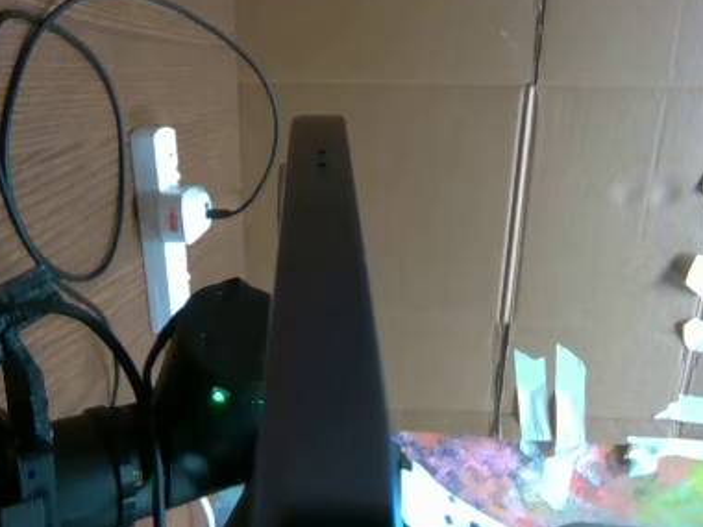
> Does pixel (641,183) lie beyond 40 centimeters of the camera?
Yes
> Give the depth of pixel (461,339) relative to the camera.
102.3 centimeters
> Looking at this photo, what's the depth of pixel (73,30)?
44.5 centimeters
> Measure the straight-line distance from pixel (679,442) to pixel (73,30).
111.6 centimeters
